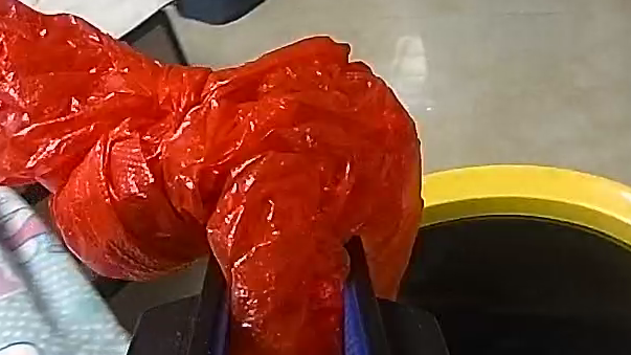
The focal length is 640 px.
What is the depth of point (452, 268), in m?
0.344
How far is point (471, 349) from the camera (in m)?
0.371
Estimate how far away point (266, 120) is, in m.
0.118
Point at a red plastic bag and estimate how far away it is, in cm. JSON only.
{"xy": [277, 158], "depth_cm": 11.2}
